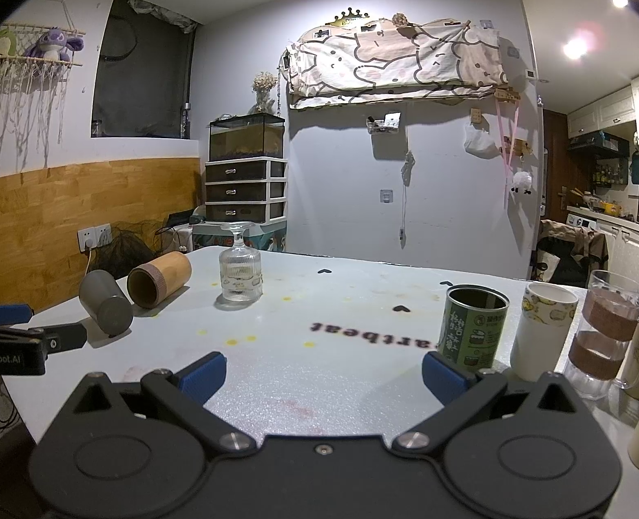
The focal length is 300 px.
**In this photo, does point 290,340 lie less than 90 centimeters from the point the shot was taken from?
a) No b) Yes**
b) Yes

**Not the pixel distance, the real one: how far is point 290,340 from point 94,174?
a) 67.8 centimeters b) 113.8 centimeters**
b) 113.8 centimeters

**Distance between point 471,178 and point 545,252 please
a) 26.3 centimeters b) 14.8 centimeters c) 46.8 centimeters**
c) 46.8 centimeters

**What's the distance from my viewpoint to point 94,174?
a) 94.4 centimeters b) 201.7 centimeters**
a) 94.4 centimeters

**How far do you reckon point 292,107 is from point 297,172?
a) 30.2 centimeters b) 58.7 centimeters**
a) 30.2 centimeters

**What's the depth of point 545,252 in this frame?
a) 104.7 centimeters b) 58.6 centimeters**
a) 104.7 centimeters

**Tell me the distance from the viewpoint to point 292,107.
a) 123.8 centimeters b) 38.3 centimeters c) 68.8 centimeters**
a) 123.8 centimeters

